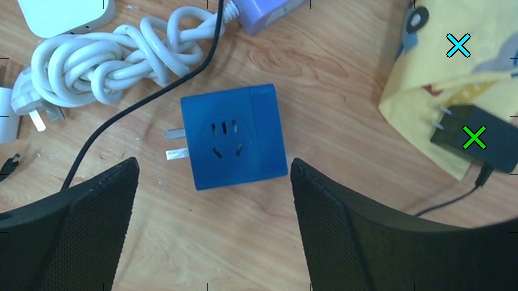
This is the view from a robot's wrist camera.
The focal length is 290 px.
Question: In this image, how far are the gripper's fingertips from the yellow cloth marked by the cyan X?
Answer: approx 7.3 inches

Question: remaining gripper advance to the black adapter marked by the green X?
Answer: 2.0 inches forward.

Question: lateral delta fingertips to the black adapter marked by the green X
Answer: Around 7.4 inches right.

